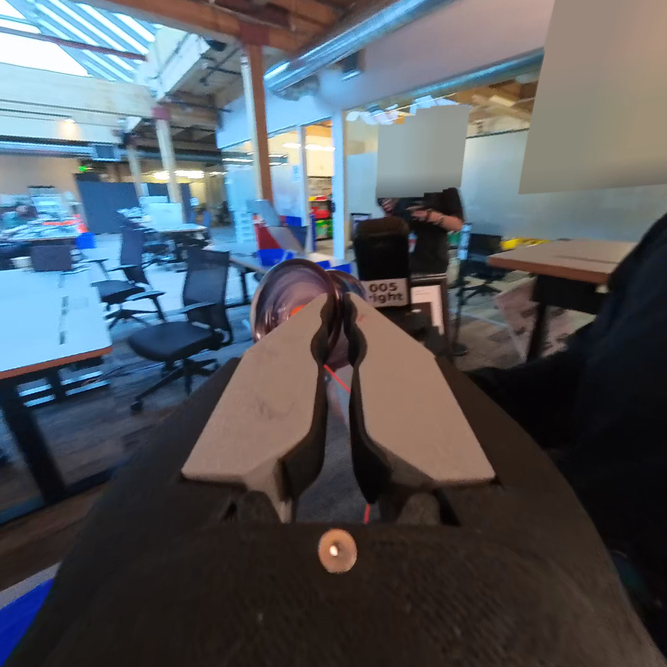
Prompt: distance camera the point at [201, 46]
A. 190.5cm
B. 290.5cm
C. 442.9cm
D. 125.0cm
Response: C

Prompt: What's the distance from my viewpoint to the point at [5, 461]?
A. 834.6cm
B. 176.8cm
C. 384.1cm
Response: B

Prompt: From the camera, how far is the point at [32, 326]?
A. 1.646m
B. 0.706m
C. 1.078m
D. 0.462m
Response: A

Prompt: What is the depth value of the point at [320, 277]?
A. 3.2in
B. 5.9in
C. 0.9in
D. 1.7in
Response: B

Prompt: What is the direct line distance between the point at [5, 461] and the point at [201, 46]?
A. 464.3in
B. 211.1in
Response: B

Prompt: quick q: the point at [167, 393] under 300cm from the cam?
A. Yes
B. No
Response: A

